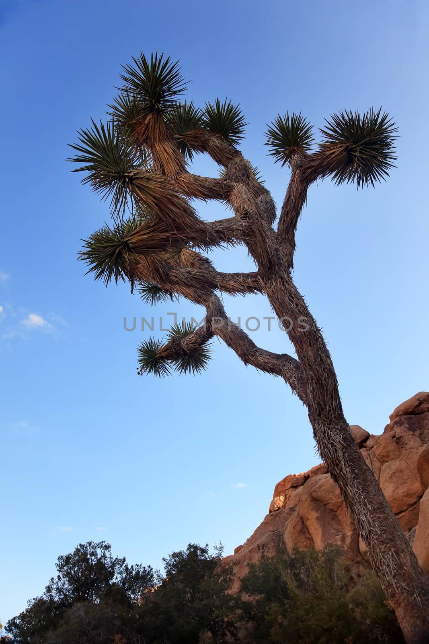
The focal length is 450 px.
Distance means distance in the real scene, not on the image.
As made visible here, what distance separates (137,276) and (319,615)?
540 cm

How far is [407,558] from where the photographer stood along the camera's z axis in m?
4.77

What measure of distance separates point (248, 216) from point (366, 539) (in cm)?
455

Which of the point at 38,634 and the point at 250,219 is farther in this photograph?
the point at 38,634

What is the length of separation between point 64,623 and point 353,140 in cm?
906

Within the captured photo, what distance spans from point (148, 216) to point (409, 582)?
222 inches

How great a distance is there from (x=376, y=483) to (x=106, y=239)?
5011mm

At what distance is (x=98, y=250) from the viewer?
6.95 metres

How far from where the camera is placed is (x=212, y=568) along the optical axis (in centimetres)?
895

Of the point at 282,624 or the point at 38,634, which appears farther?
the point at 38,634

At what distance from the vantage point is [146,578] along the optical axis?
29.7ft

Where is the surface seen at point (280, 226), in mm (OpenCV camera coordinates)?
(1050, -1528, 7180)

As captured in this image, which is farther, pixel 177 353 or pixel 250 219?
pixel 177 353

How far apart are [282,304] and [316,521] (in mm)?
8205

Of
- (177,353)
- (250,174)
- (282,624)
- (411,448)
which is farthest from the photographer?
(411,448)

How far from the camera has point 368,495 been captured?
202 inches

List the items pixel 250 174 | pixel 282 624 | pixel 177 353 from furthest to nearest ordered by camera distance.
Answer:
pixel 177 353
pixel 250 174
pixel 282 624

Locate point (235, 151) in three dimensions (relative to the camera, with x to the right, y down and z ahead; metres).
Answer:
(0.37, -3.03, 8.01)

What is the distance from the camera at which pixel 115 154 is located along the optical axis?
19.4 ft

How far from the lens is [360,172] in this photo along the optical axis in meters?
7.39

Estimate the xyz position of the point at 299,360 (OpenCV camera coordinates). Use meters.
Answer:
(1.16, 0.52, 6.18)

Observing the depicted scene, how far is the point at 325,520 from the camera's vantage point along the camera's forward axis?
476 inches

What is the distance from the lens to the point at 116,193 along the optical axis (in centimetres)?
602
